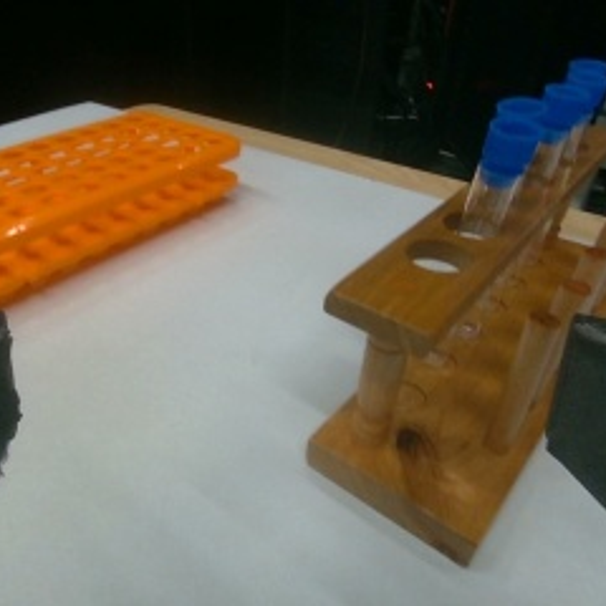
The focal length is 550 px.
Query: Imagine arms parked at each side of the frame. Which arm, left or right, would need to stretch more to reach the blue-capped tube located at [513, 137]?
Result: Left.
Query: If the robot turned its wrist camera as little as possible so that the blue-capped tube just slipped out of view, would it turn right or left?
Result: Left.
